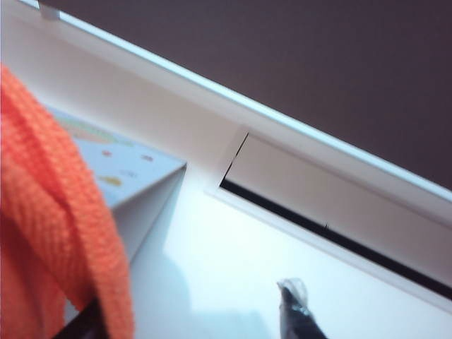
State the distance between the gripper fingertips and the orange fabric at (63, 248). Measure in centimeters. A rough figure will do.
4 centimeters
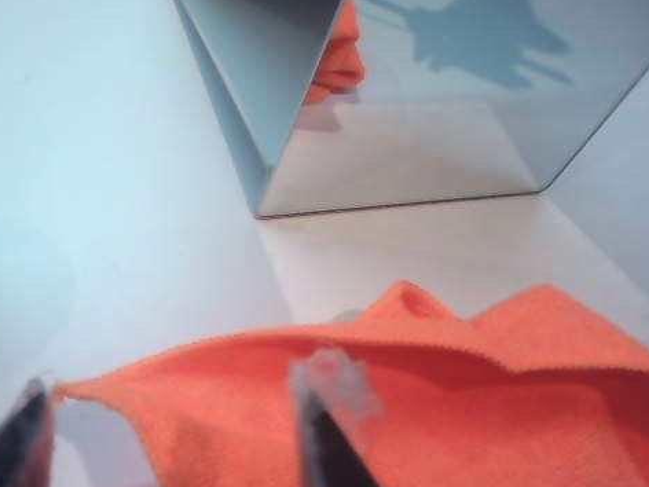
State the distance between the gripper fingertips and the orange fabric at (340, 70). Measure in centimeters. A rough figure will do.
19 centimeters
